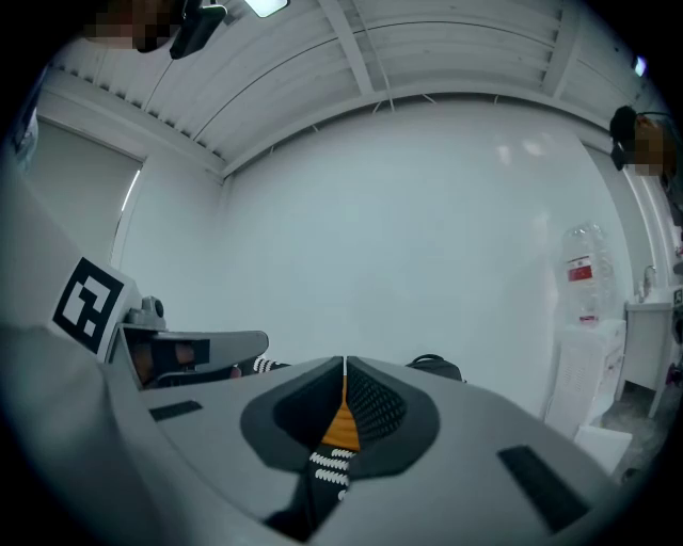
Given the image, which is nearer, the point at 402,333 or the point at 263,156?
the point at 402,333

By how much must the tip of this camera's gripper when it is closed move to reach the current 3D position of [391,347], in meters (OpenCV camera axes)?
(0.267, 0.342, 0.700)

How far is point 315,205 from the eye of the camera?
1109 millimetres

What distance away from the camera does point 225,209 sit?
1557mm

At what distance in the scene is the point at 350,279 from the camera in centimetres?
93.8

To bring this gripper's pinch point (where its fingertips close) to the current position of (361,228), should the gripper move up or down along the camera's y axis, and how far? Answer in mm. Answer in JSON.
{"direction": "up", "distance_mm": 330}

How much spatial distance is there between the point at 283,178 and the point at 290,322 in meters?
1.228

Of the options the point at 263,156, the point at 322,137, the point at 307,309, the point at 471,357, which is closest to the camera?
the point at 471,357

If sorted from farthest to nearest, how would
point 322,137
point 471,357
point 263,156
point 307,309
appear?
point 263,156 → point 322,137 → point 307,309 → point 471,357

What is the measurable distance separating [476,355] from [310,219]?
1.321 m

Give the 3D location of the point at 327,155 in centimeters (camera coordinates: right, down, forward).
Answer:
(-13.0, -98.4, 115.4)

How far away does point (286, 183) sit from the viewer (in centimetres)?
125.2

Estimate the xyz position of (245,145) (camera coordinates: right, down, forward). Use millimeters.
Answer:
(-1074, -1428, 1348)

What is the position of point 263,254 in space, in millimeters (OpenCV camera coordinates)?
(-641, -157, 1215)

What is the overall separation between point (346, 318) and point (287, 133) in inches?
68.19

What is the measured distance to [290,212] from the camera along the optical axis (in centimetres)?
117.8

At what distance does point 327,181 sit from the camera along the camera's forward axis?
1106 millimetres

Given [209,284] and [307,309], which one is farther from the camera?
[209,284]

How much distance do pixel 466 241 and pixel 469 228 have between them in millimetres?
79

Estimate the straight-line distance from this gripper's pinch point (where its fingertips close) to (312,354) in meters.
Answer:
0.982

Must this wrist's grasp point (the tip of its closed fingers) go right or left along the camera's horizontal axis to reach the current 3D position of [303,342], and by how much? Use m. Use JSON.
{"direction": "left", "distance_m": 0.247}

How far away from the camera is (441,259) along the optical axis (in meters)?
0.780

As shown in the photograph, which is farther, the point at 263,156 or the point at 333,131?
the point at 263,156

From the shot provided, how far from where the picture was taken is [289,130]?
1.194m

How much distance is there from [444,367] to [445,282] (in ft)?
1.376

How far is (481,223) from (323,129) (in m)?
1.544

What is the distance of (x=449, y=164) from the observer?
0.816 m
